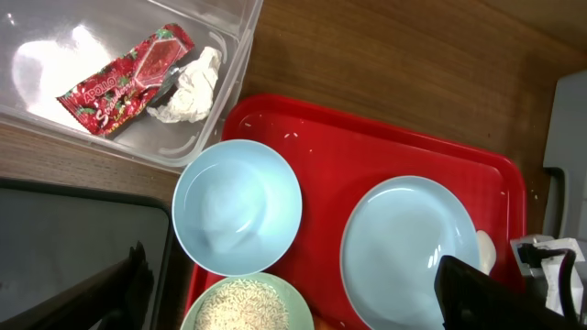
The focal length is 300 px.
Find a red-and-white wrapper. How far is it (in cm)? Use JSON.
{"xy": [129, 77], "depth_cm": 29.1}
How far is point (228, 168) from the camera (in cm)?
29.9
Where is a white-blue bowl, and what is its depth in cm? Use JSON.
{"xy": [237, 206], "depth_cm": 30.9}
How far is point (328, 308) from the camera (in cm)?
32.5
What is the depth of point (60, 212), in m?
0.27
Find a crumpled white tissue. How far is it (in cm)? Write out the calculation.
Location: (188, 87)
Opposite edges: (168, 123), (219, 60)
Size in the image = √((219 − 168)² + (123 − 60)²) = 81 px
Physical size ≈ 8.2 cm
Distance = focal length × physical size / size in the image = 300 × 8.2 / 81 = 30.4 cm
